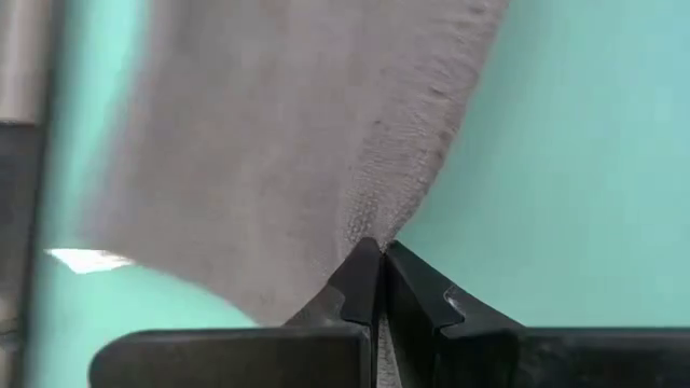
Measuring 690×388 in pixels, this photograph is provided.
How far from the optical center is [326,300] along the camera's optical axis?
6.8cm

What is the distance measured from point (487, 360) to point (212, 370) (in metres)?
0.032

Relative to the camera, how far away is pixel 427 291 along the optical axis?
7.1cm

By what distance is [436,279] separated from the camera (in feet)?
0.254

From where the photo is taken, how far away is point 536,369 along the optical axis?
36 millimetres

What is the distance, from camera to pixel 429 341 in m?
0.062

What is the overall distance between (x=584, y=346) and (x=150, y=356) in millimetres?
45

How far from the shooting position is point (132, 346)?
0.036 metres

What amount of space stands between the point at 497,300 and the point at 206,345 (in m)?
0.214

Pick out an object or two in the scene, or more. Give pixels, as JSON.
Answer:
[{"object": "cloth", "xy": [291, 140]}]

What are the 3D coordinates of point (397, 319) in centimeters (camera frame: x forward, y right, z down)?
(8.4, 1.2, 2.9)

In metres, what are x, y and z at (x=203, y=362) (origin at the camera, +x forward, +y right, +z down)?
(0.036, -0.015, 0.017)

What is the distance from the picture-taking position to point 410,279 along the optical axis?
0.255ft

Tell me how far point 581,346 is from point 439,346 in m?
0.026

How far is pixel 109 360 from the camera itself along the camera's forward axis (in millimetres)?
36
